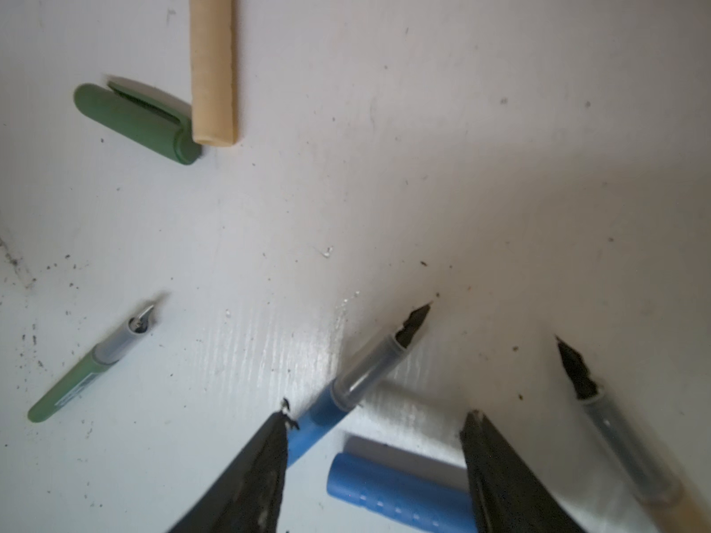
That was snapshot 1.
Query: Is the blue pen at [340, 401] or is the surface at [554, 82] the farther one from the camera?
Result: blue pen at [340, 401]
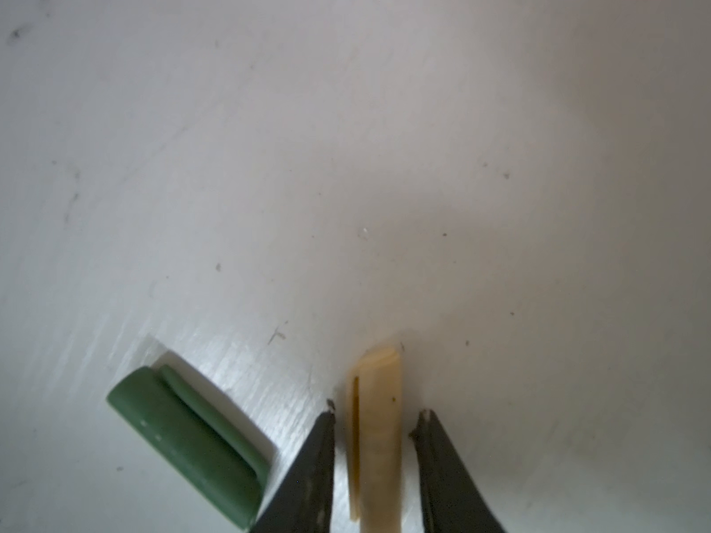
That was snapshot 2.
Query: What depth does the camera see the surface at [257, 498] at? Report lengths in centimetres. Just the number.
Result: 9.8
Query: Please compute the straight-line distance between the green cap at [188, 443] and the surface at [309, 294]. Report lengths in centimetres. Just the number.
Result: 5.6
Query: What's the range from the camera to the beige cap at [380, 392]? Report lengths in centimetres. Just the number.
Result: 8.9
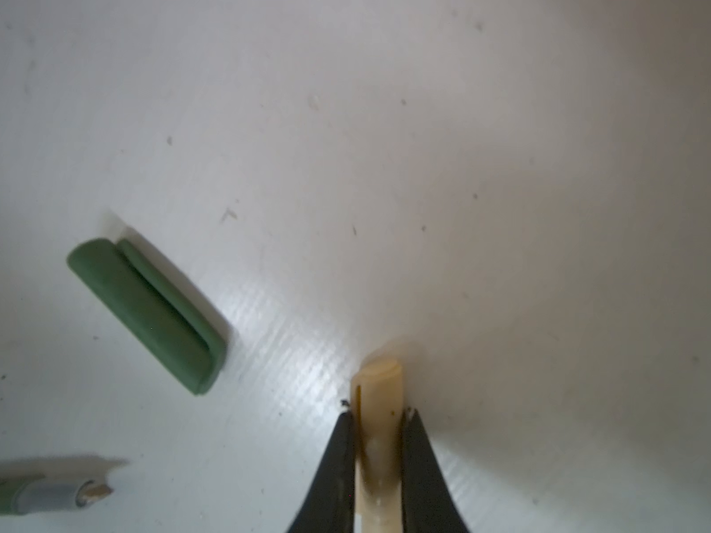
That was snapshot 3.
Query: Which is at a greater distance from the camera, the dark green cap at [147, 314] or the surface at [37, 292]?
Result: surface at [37, 292]
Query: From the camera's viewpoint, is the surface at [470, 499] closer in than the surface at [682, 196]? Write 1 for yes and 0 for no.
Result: 0
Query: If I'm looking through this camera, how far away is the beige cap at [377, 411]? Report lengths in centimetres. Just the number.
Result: 8.9
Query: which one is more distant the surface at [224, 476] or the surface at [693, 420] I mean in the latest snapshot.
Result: surface at [224, 476]
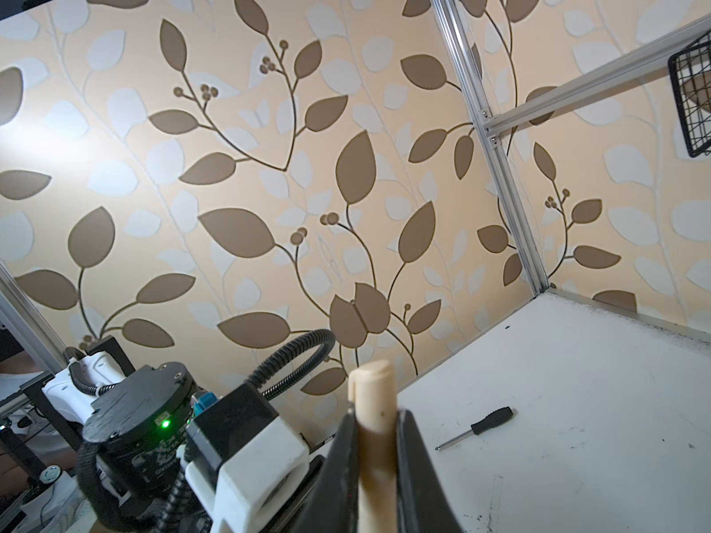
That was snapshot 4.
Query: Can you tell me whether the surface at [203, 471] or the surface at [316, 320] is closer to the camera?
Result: surface at [203, 471]
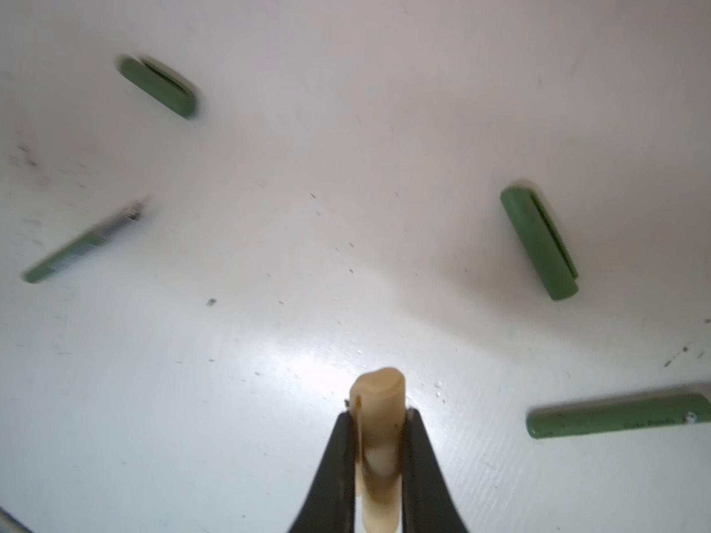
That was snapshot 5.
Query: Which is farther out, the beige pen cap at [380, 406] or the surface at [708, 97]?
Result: surface at [708, 97]
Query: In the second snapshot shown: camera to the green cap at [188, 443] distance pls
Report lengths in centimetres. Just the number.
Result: 9.7
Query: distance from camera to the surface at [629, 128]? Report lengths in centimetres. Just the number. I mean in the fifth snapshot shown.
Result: 13.6
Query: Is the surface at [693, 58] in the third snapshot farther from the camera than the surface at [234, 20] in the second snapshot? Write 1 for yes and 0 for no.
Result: 0
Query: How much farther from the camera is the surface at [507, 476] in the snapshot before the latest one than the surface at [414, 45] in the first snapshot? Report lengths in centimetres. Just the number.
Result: 34.1
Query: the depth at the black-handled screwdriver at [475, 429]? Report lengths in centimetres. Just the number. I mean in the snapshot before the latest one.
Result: 50.8
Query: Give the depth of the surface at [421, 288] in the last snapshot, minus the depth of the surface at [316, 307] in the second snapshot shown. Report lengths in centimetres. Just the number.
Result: 7.1
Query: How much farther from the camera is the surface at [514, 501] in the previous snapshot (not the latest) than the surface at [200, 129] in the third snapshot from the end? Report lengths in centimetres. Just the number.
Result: 30.4
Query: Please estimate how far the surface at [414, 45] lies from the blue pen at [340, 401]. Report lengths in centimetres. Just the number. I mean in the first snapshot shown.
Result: 11.0
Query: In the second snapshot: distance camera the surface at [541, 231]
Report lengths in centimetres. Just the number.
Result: 8.8
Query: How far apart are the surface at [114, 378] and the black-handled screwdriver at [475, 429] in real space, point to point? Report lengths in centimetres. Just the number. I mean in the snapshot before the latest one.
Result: 52.1
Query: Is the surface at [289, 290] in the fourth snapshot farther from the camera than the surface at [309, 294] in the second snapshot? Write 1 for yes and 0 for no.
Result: 1
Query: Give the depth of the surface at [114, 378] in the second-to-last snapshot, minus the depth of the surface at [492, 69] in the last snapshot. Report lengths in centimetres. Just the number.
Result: 21.2
